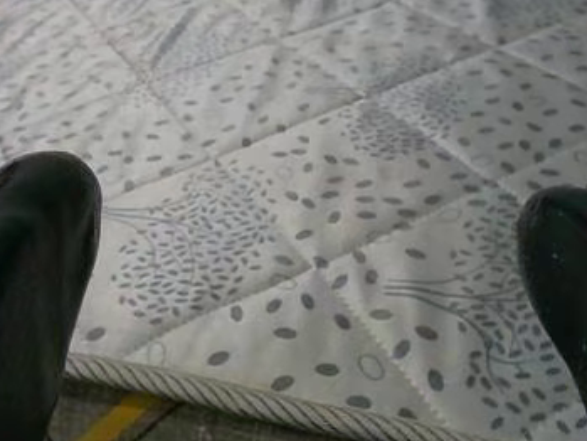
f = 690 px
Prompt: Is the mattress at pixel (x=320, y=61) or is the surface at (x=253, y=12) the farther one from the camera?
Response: surface at (x=253, y=12)

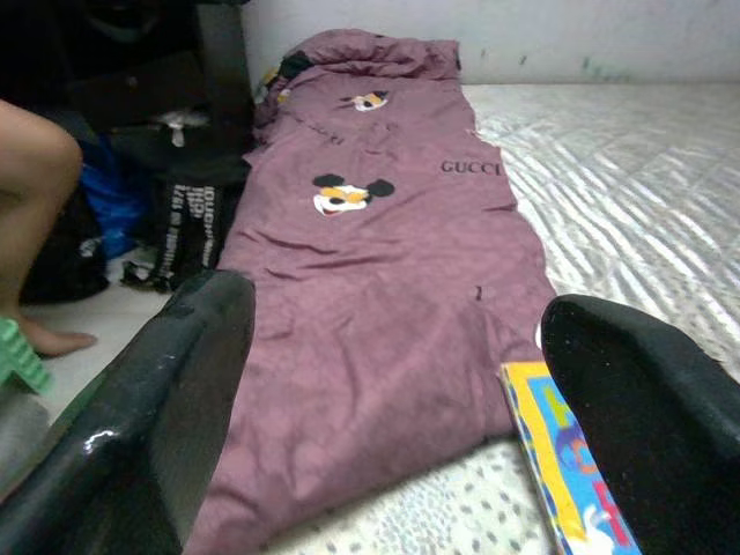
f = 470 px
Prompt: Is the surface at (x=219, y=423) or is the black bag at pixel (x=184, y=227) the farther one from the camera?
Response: black bag at pixel (x=184, y=227)

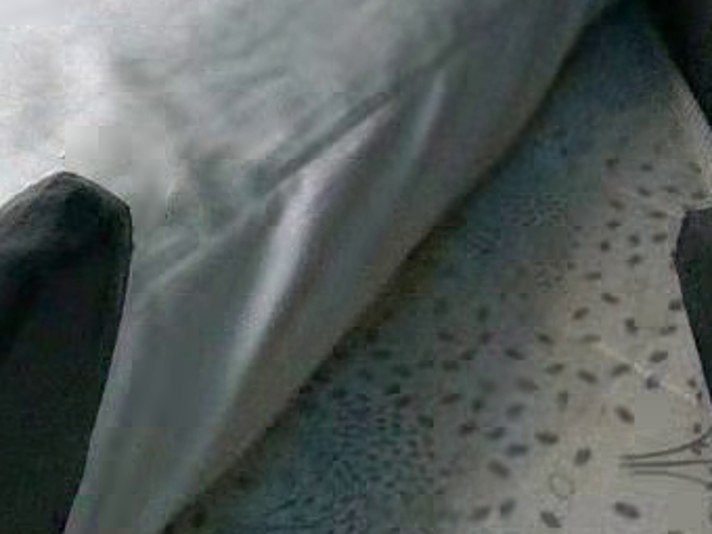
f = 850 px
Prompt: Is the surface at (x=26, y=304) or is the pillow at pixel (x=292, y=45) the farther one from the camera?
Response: pillow at pixel (x=292, y=45)

